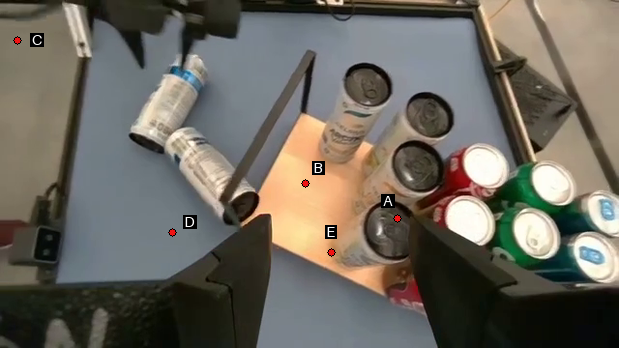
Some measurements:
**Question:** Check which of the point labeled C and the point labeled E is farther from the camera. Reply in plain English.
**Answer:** That would be the point labeled C.

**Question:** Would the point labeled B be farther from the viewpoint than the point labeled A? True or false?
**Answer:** True

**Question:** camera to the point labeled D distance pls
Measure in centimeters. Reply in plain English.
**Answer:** About 43.7 centimeters.

